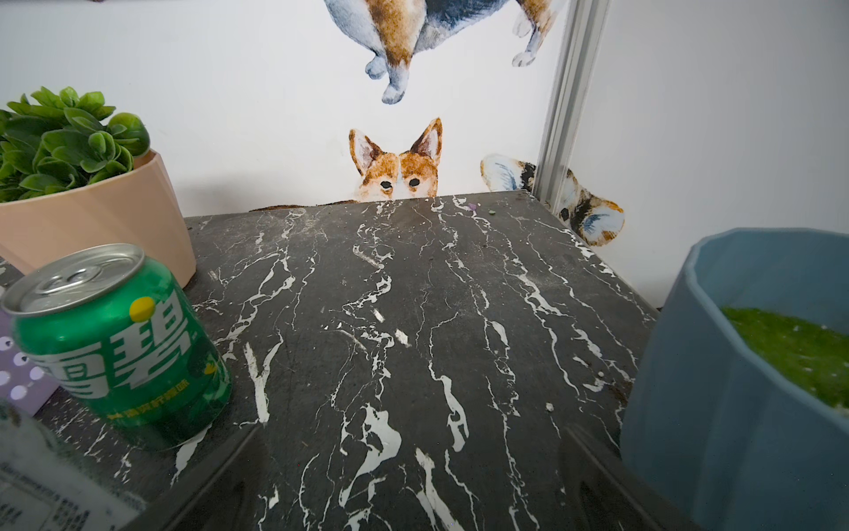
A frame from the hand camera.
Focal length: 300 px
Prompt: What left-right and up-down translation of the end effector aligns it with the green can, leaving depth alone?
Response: left by 14.5 cm, up by 0.3 cm

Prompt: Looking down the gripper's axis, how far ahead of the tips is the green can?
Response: 5.0 cm

